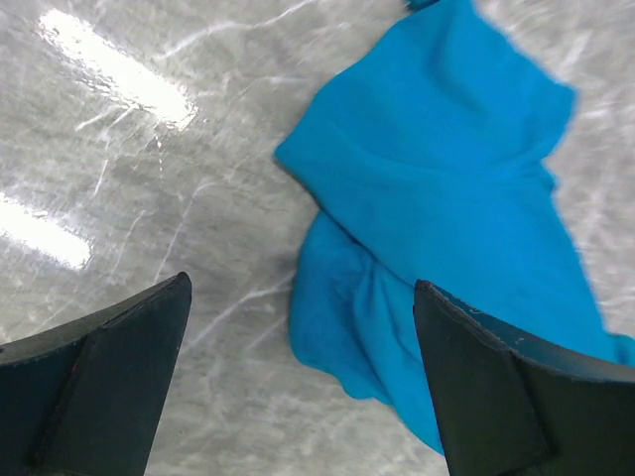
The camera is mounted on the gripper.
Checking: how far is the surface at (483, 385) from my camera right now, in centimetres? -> 8.7 cm
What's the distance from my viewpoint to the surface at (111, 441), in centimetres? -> 9.5 cm
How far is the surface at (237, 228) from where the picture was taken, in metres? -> 0.237 m
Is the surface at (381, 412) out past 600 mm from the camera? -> nope
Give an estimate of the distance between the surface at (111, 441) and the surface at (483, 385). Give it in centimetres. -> 9.0 cm
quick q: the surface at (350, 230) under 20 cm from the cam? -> nope
